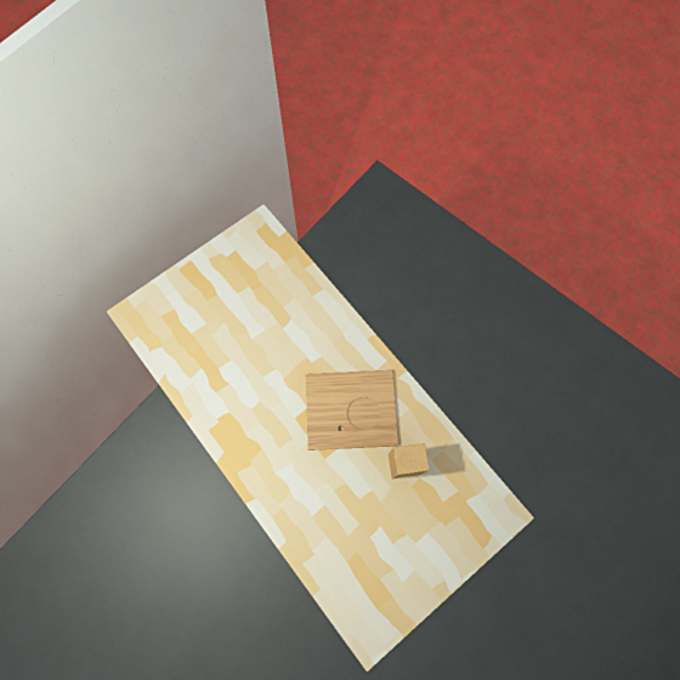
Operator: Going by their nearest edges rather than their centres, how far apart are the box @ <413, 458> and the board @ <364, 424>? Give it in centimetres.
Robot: 1.0 cm
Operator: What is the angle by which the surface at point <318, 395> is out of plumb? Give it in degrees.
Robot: 90°
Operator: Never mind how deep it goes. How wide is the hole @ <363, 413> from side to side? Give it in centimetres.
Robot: 5.0 cm
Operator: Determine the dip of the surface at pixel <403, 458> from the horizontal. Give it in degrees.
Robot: 0°
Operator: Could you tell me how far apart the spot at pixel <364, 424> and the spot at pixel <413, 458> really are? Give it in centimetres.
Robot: 12.0 cm
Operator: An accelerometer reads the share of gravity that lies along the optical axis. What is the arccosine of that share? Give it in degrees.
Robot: 17°
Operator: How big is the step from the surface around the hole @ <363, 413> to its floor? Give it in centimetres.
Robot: 0.4 cm
